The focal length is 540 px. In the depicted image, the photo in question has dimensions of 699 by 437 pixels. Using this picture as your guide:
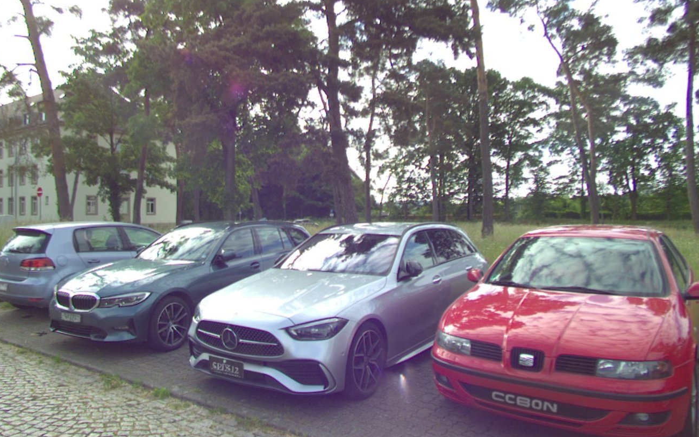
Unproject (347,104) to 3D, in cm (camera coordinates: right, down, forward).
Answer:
(-9, -267, 1304)

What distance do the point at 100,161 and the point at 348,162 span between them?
23.9m

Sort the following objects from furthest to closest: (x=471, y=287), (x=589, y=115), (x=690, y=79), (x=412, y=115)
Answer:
1. (x=589, y=115)
2. (x=690, y=79)
3. (x=412, y=115)
4. (x=471, y=287)

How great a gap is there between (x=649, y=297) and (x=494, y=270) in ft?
4.29

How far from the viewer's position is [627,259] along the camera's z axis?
634cm

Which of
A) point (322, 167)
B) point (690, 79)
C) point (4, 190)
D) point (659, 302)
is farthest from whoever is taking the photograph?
point (4, 190)

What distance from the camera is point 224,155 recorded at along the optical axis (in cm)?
2727

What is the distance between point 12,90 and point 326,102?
55.0 ft

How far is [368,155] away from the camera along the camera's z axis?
629 inches

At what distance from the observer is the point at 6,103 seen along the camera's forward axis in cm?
2509

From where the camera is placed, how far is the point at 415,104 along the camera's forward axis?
1468 cm

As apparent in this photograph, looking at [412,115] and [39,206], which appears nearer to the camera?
[412,115]

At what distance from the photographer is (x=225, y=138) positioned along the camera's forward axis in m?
11.6

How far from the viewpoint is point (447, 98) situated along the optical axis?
52846 mm

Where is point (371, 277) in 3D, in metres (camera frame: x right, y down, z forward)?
(0.19, 0.54, 5.21)

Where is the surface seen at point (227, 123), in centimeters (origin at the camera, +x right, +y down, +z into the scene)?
(-269, -203, 1155)

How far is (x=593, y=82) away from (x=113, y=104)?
39337 mm

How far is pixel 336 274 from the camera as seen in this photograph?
16.8 ft

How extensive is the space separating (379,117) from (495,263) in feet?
30.3

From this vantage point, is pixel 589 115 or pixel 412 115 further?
pixel 589 115

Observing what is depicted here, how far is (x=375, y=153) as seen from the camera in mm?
16174

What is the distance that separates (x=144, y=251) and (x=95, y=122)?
90.9 feet

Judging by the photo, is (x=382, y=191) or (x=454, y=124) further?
(x=382, y=191)
